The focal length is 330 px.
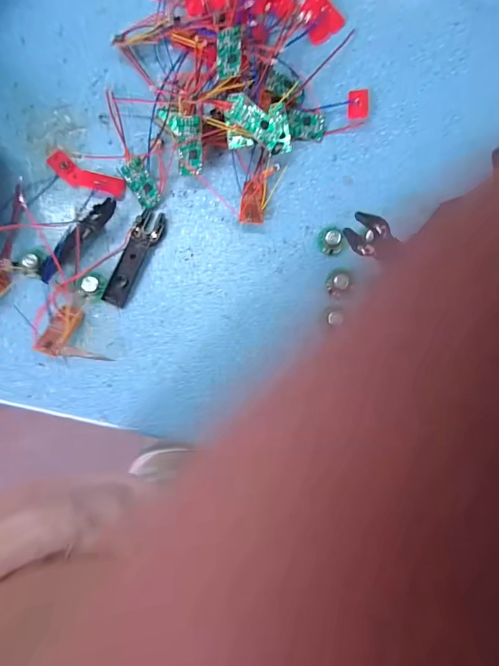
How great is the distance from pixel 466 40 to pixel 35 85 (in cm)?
42.2

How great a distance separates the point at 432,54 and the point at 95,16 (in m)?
0.339

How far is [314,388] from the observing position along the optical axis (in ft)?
0.905

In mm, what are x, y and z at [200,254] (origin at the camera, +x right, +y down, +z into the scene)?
(-44, -71, 299)

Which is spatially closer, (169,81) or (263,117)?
(263,117)

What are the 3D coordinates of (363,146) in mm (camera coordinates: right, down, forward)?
(107, -176, 309)

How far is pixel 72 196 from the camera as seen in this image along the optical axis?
1.034ft

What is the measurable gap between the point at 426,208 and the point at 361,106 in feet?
0.374

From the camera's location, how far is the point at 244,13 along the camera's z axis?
0.309 metres

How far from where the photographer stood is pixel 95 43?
0.330m

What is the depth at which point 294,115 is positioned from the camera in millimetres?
303

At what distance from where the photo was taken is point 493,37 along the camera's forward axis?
1.016 feet

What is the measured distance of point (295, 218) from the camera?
0.987ft

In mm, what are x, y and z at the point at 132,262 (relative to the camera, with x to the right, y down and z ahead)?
(-105, -64, 294)

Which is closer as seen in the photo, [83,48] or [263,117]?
[263,117]

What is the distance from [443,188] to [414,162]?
0.038 metres

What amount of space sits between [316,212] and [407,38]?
200 millimetres

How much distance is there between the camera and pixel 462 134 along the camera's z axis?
29.9 centimetres

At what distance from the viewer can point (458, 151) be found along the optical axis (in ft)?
0.972

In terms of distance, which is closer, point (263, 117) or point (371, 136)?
point (263, 117)

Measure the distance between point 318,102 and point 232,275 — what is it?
0.617 ft
